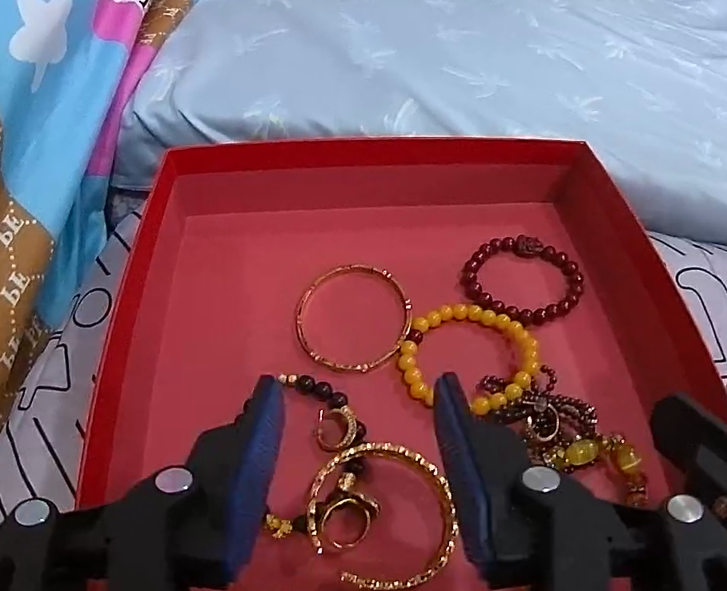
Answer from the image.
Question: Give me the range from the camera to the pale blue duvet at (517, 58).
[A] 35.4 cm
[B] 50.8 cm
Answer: A

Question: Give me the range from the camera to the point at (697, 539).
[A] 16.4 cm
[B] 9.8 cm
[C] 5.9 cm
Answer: C

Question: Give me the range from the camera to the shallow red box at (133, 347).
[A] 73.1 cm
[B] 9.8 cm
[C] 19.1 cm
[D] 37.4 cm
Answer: C

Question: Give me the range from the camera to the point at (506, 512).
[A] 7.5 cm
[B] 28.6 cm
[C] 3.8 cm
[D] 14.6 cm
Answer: A

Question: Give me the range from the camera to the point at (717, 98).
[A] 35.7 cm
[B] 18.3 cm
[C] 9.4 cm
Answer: A

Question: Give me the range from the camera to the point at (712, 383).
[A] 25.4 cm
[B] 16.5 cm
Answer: B

